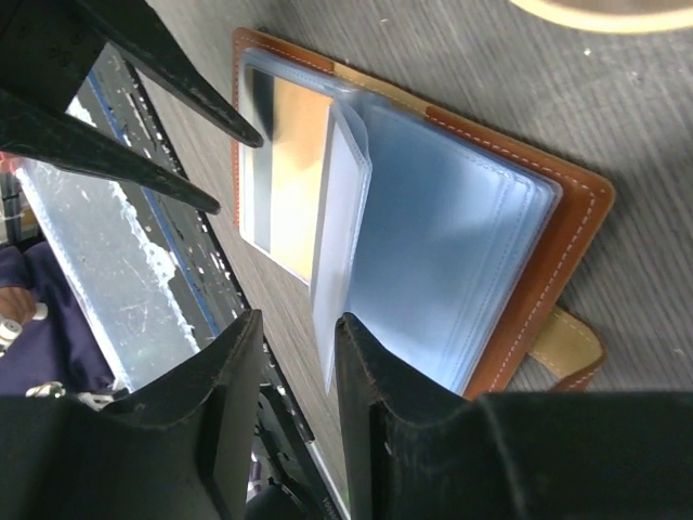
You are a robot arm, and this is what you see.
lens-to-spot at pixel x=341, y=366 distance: 12.0 cm
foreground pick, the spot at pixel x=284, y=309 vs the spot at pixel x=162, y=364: the spot at pixel x=284, y=309
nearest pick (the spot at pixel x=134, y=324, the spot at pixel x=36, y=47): the spot at pixel x=36, y=47
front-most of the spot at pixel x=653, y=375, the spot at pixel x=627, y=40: the spot at pixel x=627, y=40
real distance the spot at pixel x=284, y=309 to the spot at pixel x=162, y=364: 29.7 cm
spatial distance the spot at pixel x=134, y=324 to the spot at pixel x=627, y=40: 52.2 cm
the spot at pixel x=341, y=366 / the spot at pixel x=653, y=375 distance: 8.6 cm
